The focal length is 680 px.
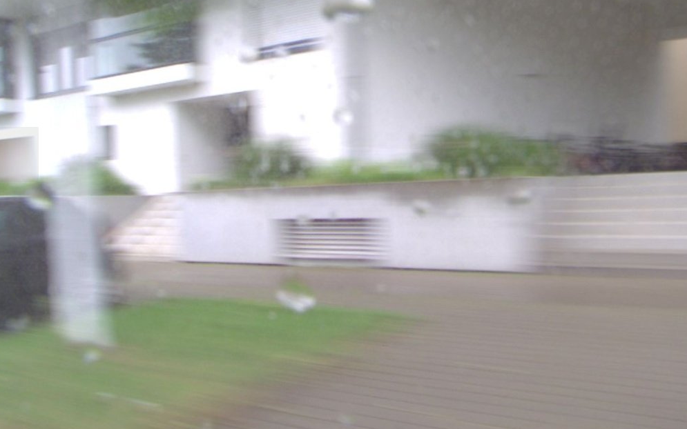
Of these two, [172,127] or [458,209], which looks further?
[172,127]

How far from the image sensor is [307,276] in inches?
422

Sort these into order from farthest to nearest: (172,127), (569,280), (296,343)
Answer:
1. (172,127)
2. (569,280)
3. (296,343)

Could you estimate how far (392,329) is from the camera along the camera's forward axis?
6514 millimetres

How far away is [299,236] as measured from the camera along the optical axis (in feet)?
39.2

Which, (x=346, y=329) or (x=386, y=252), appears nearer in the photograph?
(x=346, y=329)

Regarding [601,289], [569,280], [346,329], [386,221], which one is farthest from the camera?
[386,221]

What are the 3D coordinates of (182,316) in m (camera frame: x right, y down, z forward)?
(-1.76, 1.08, 7.46)

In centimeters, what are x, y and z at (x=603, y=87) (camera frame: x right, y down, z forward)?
(744, -346, 1923)

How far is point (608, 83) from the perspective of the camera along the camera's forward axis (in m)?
19.4

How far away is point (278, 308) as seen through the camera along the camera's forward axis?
7391mm

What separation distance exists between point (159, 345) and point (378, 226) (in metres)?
5.37

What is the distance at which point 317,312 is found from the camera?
7.18 meters

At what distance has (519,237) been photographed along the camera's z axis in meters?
9.48

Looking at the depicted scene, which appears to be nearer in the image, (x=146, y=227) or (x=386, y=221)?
(x=386, y=221)

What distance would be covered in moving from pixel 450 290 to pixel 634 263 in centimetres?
255

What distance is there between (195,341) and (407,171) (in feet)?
22.8

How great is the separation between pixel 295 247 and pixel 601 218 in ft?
16.8

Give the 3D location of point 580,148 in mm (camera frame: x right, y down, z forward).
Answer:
(6582, -1755, 18686)

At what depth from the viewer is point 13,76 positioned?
2028 cm

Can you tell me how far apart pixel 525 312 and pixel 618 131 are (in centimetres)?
1447

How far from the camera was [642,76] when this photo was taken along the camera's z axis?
20297mm

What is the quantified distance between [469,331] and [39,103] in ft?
57.2
